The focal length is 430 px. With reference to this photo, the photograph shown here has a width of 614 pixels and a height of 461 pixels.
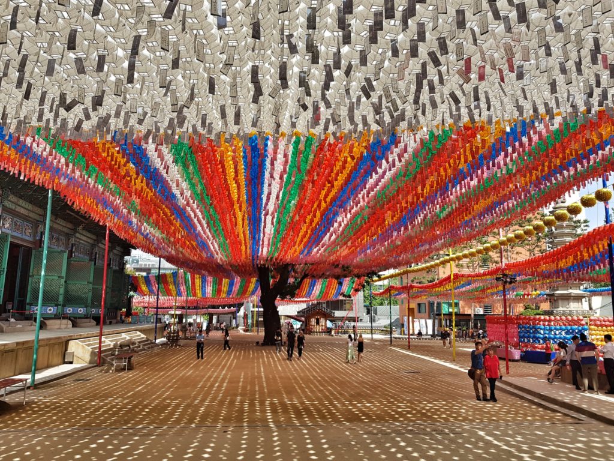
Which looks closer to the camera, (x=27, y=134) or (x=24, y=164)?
(x=27, y=134)

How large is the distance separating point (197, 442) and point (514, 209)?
8239mm

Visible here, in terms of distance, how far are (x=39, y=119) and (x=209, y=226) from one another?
726cm

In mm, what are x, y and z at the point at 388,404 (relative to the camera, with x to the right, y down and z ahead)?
(1476, 3130, 7824)

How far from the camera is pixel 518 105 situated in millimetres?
4668

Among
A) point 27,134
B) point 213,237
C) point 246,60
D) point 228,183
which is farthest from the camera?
point 213,237

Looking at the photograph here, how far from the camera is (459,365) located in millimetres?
15078

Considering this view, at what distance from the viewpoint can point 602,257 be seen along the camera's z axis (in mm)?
12500

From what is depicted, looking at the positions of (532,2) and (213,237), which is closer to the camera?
(532,2)

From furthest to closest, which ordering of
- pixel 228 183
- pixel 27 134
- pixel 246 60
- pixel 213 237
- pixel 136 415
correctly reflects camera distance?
pixel 213 237
pixel 228 183
pixel 136 415
pixel 27 134
pixel 246 60

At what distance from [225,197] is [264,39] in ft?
19.0

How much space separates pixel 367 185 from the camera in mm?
8711

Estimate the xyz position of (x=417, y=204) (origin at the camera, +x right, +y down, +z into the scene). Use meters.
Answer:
(2.49, -0.59, 9.75)

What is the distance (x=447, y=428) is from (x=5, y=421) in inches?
249

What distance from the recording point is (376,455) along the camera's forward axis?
4852 millimetres

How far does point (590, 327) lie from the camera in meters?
16.0

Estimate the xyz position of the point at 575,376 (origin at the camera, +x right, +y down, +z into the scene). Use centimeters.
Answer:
(582, 315, 940)

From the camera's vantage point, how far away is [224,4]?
3148 mm

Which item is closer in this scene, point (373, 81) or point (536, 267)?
point (373, 81)

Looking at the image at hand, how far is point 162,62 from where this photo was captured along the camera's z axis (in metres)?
3.91

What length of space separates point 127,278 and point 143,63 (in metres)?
27.8

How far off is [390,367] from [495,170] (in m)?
8.79

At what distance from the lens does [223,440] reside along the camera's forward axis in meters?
5.37
